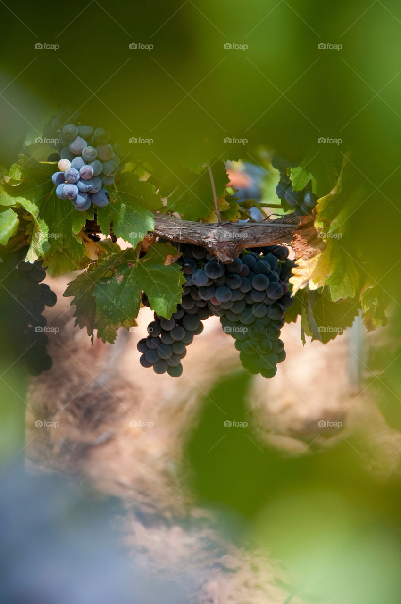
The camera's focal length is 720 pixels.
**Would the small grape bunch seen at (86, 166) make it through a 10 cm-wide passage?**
Yes

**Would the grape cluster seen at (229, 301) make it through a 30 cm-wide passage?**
Yes

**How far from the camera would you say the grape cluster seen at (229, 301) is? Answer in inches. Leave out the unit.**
28.6

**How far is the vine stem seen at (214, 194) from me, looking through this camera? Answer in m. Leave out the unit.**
0.661

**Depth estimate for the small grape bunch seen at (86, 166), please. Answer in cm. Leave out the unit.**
60.2

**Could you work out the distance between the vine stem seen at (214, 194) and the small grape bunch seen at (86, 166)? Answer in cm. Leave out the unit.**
12.4

